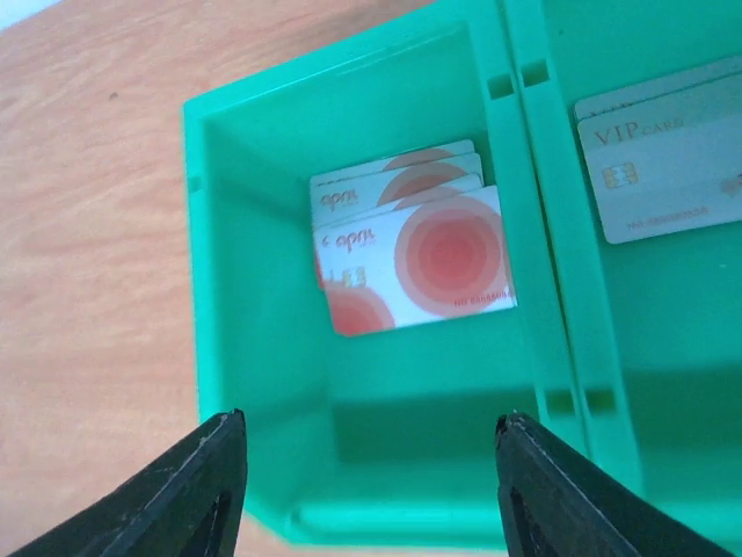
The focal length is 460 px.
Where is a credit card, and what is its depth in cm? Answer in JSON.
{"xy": [663, 157], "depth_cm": 17.6}
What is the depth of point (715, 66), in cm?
17.3
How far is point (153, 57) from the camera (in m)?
0.299
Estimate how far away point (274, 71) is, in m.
0.161
